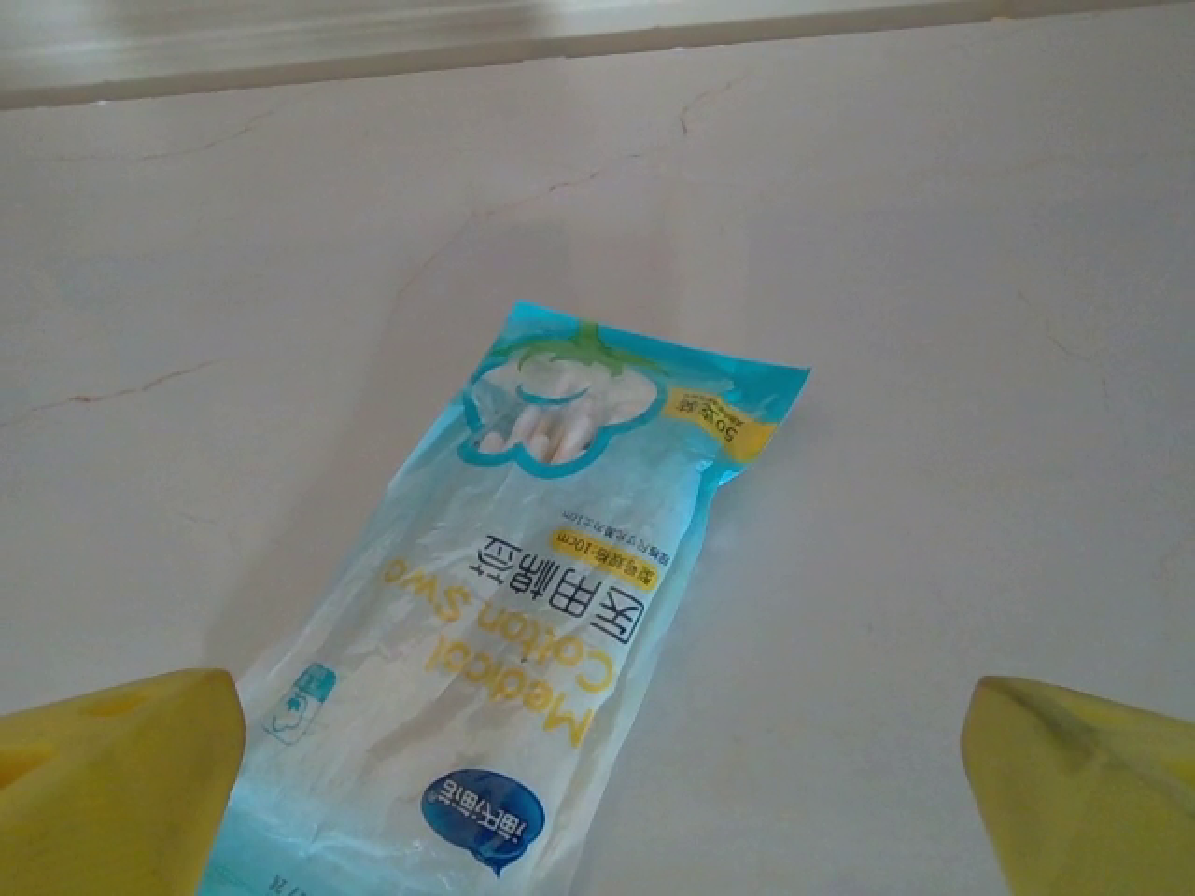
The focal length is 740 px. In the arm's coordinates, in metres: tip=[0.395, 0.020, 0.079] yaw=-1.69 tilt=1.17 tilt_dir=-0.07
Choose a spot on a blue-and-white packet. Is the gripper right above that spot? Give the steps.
Blue-and-white packet: pixel (542, 616)
Spot straight below the gripper: (639, 836)
Error right in the image: about -0.019 m
Error up in the image: about 0.041 m
Image right, in the arm's axes = (cos(yaw), sin(yaw)) = (cos(-1.69), sin(-1.69)) = (-0.119, -0.993)
Image up, in the arm's axes = (-sin(yaw), cos(yaw)) = (0.993, -0.119)
Move = error right * image right + error up * image up = -0.019 * (-0.119, -0.993) + 0.041 * (0.993, -0.119) = (0.043, 0.014) m
Goal = tip + move = (0.395, 0.020) + (0.043, 0.014) = (0.438, 0.034) m
Distance to move = sqrt(0.043^2 + 0.014^2) = 0.045 m
Lined up (within 0.02 m)? 0.045 >= 0.02, so no
